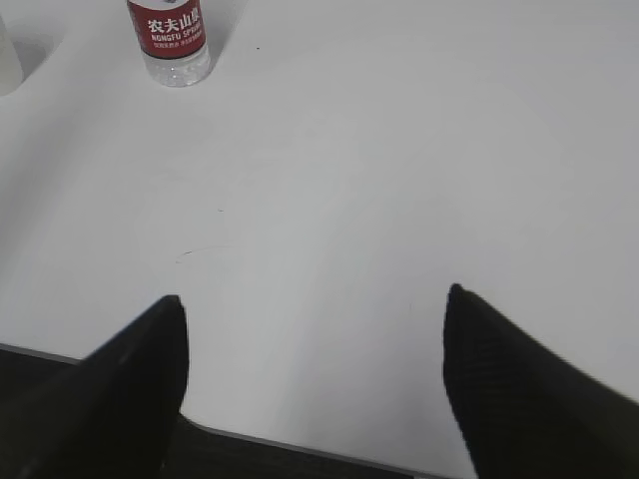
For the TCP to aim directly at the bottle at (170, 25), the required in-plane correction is twelve centimetres to the left and five centimetres up.
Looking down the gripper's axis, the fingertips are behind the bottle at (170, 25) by thirty-six centimetres.
